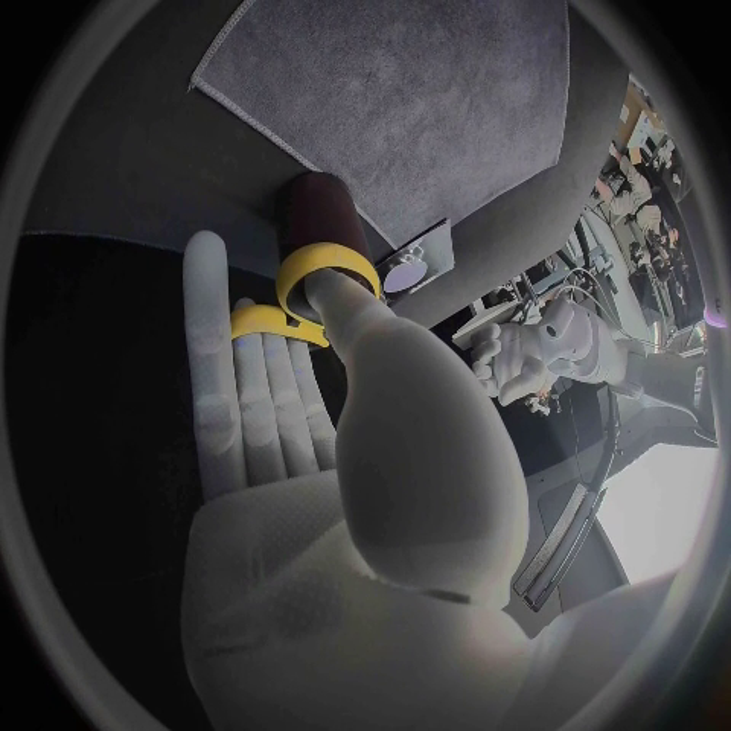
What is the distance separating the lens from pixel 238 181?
0.127m

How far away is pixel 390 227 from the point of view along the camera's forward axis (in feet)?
0.797

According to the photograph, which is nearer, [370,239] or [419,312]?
[370,239]

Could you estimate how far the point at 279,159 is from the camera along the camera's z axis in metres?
0.127

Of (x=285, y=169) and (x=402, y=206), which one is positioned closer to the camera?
(x=285, y=169)

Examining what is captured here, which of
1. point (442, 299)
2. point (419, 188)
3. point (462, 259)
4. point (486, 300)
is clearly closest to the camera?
point (419, 188)

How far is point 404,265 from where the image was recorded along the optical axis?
313 mm

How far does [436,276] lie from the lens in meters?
0.385

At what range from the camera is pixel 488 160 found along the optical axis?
17.1 centimetres

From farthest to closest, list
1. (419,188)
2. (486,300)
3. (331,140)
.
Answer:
(486,300), (419,188), (331,140)

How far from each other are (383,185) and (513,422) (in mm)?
2572

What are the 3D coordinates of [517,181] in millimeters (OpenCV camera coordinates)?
(230, -214, 201)

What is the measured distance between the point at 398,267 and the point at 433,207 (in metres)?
0.098

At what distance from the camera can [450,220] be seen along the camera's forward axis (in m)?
0.251

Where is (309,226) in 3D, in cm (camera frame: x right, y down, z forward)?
(-3.5, -7.8, 13.0)

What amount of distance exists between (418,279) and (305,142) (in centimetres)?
28.6

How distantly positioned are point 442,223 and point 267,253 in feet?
0.770

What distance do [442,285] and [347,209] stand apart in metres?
0.356

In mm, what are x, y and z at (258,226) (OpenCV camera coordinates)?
(-100, -110, 171)

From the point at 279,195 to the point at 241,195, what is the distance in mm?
35

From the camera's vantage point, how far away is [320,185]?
0.468 feet

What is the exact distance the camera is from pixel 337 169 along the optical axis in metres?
0.154

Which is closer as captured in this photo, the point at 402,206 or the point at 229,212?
the point at 229,212
